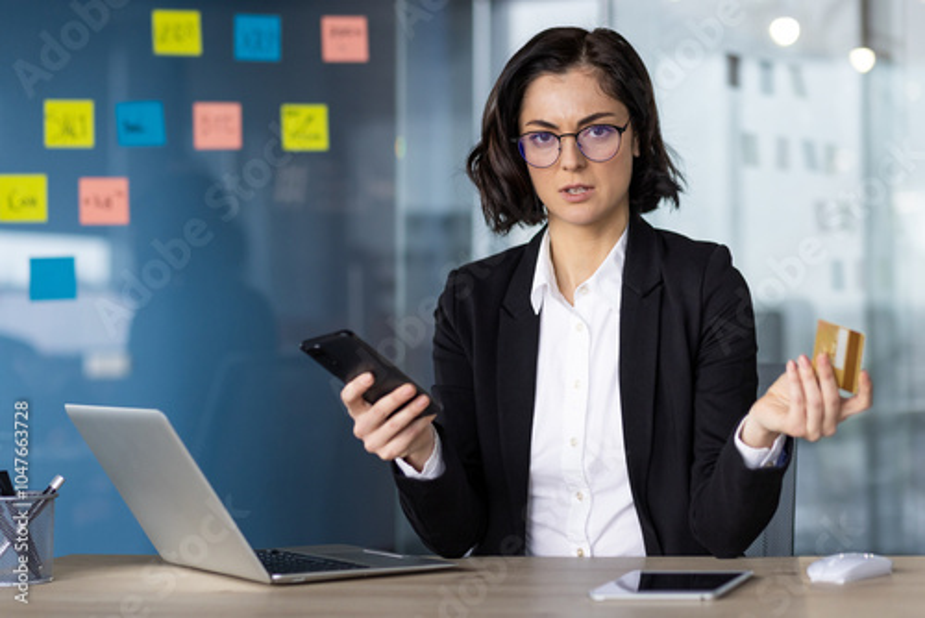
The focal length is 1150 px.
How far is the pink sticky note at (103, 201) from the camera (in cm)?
301.0
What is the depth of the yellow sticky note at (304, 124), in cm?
304.3
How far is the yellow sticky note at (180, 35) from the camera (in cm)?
302.9
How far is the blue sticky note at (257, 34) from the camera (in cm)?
304.3
